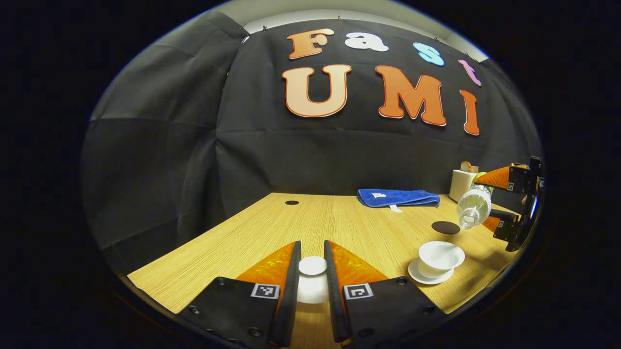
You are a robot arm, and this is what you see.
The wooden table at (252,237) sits 31.9cm from the camera.
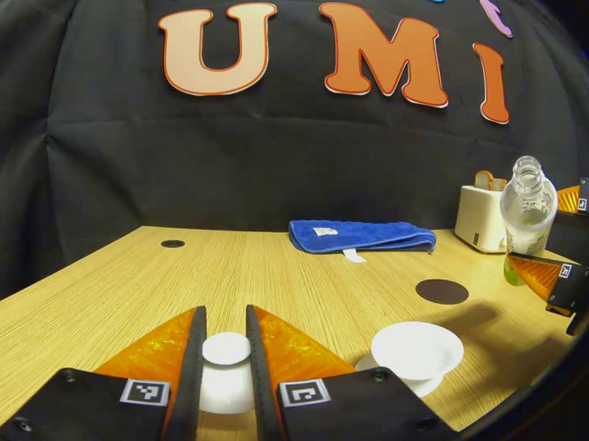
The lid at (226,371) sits 9.5cm from the camera.
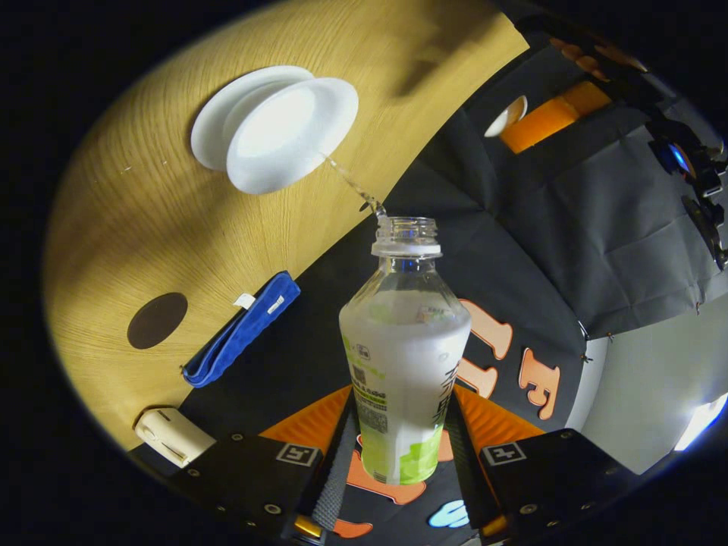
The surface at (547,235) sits 71.6cm from the camera.
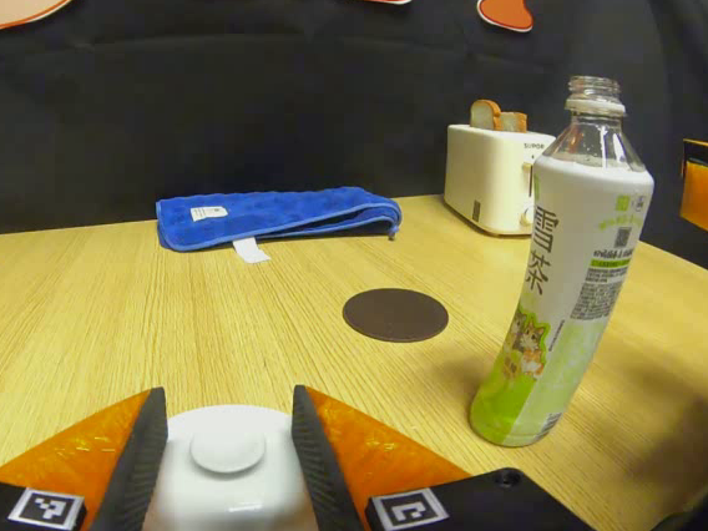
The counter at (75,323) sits 30.3cm from the camera.
